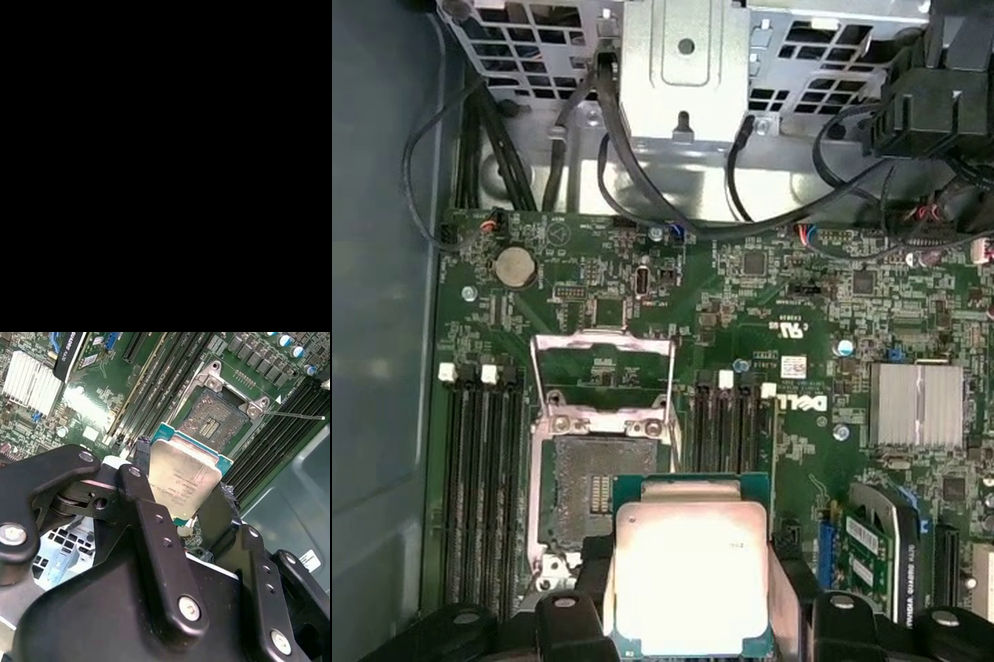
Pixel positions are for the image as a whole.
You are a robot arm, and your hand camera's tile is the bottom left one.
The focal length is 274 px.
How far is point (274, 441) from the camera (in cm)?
26.7
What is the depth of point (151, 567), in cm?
6.9
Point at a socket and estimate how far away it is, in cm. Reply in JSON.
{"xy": [222, 414], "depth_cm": 25.4}
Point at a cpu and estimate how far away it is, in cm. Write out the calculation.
Position in the image: (183, 476)
Opposite edges: (149, 452), (208, 496)
Apparent span = √((208 - 149)² + (496 - 452)²) = 74 px
Physical span ≈ 4.1 cm
Distance = focal length × physical span / apparent span = 274 × 4.1 / 74 = 15.2 cm
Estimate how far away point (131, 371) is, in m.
0.24
